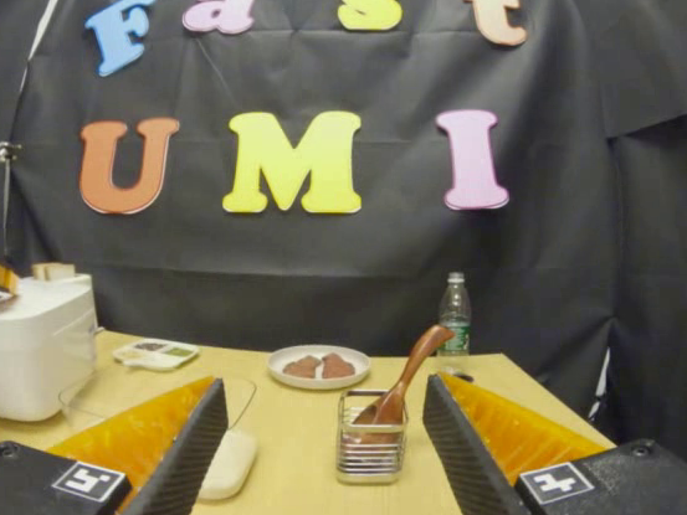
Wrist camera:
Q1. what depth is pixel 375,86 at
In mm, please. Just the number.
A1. 1011

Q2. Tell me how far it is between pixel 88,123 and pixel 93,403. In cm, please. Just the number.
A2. 94.2

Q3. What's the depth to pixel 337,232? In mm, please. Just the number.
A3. 1005

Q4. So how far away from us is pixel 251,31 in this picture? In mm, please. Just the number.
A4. 985

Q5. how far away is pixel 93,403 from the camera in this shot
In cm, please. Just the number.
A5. 50.8

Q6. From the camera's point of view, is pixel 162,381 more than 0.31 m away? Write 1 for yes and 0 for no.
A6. 1

